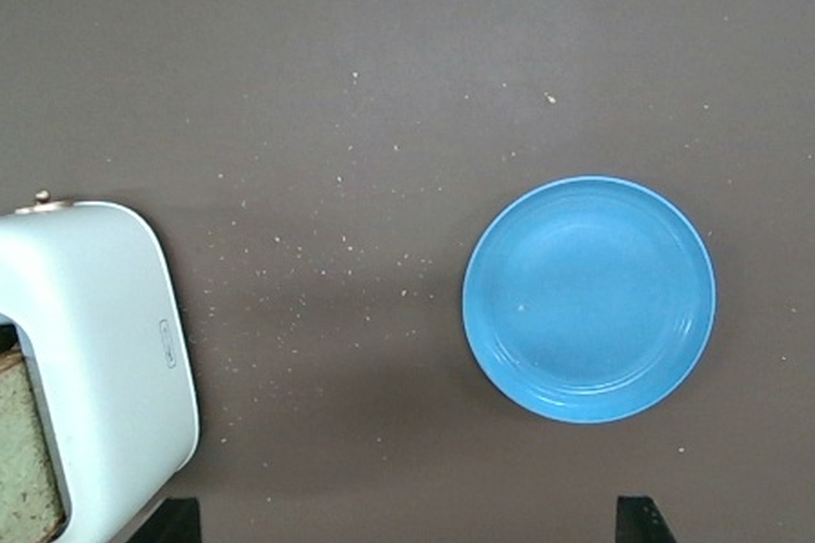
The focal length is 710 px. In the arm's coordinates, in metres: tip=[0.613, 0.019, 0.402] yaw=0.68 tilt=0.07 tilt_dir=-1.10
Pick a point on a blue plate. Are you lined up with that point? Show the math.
Blue plate: at (589, 298)
Spot straight below the gripper: (451, 242)
Gap right in the picture ≈ 0.110 m
Gap up in the picture ≈ -0.047 m
Picture right, in the arm's axes = (cos(yaw), sin(yaw)) = (cos(0.68), sin(0.68)) = (0.778, 0.629)
Picture up, in the arm's axes = (-sin(yaw), cos(yaw)) = (-0.629, 0.778)
Move = gap right × picture right + gap up × picture up = 0.110 × (0.778, 0.629) + (-0.047) × (-0.629, 0.778) = (0.115, 0.033) m
New position = tip + move = (0.613, 0.019) + (0.115, 0.033) = (0.728, 0.052) m
Distance to move = √(0.115² + 0.033²) = 0.120 m
Lined up (within 0.02 m)? 0.120 ≥ 0.02, so no
